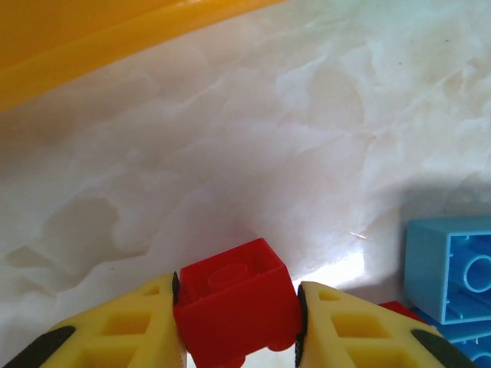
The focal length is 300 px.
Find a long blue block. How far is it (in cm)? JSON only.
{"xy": [447, 274], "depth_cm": 9.8}
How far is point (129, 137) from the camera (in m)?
0.102
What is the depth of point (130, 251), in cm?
10.6
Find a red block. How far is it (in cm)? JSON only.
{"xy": [238, 307], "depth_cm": 7.9}
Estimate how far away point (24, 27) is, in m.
0.090
